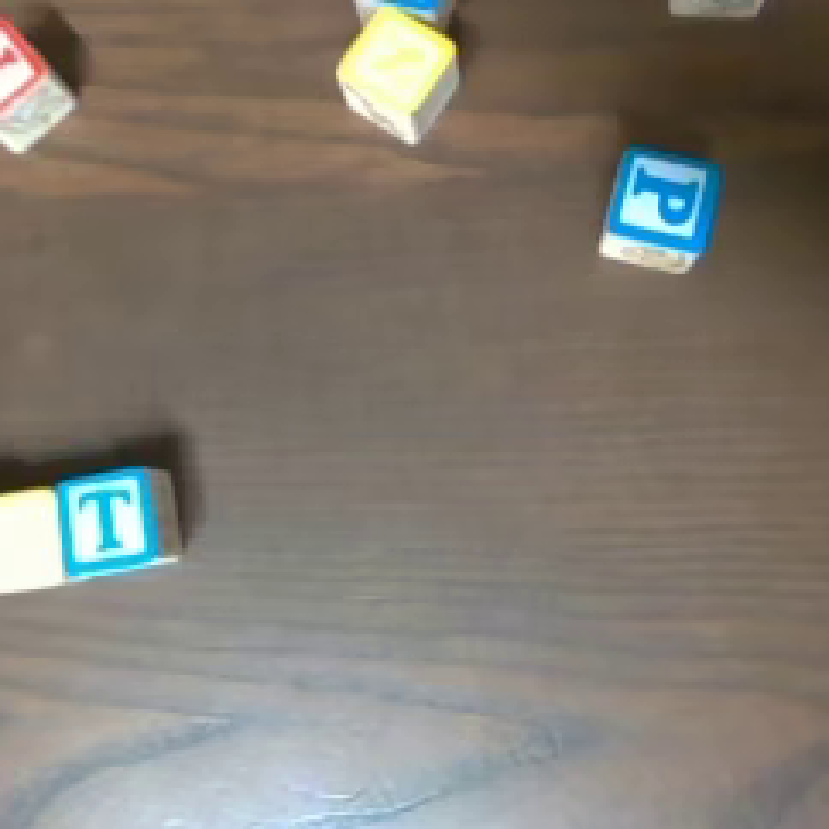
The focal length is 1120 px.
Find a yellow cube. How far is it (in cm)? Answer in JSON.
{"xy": [399, 63], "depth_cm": 36.5}
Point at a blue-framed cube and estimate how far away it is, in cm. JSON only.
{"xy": [659, 224], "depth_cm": 34.1}
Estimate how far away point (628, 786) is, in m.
0.337
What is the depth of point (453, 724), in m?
0.348
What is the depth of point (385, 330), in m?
0.378
